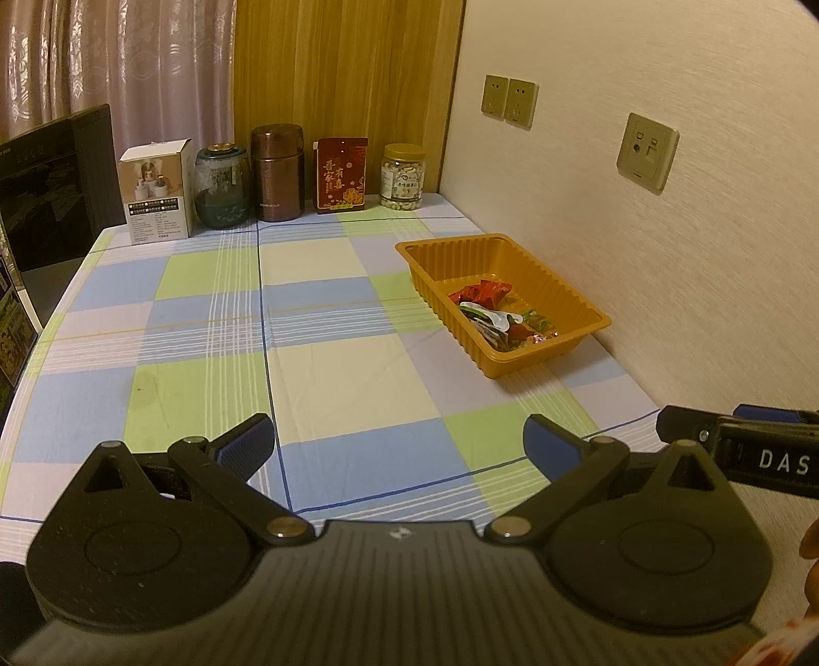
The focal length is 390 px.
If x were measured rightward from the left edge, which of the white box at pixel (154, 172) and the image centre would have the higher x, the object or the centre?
the centre
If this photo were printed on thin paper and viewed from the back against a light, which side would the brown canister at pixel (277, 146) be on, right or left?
right
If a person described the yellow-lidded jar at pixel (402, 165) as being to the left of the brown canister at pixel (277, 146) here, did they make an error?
yes
